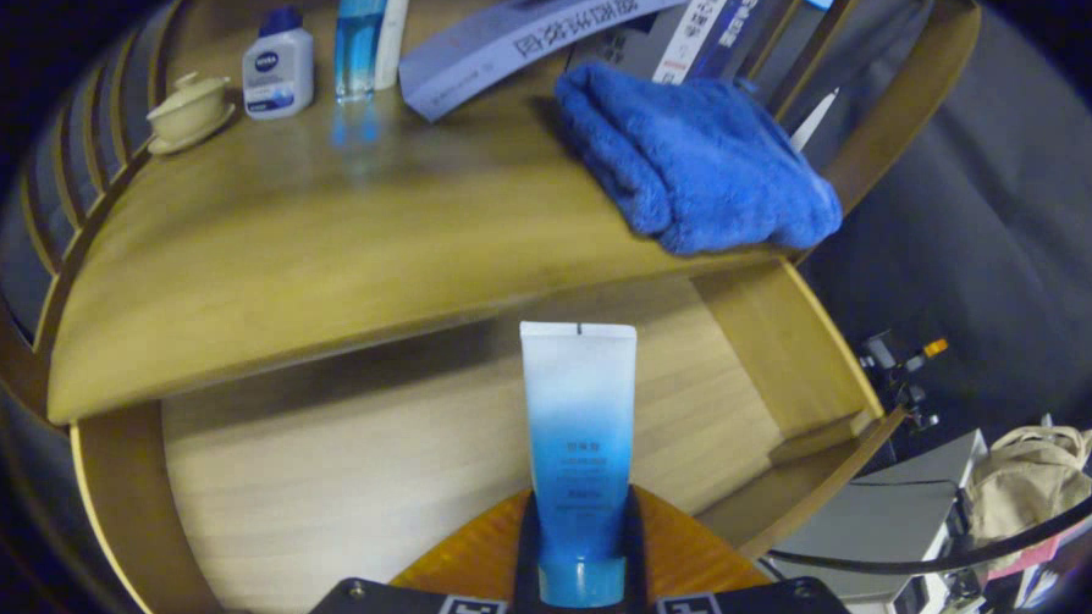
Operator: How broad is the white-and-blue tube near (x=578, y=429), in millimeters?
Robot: 32 millimeters.
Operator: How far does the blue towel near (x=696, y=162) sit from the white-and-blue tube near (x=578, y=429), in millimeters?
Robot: 167 millimeters.
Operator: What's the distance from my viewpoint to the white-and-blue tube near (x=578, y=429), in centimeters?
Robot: 12.1 centimeters.
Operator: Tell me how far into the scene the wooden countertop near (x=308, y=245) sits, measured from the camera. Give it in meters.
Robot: 0.155 meters.
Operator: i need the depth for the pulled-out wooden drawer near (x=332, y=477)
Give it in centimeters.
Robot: 20.6 centimeters.
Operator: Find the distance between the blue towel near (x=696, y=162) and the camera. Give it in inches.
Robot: 7.3 inches.
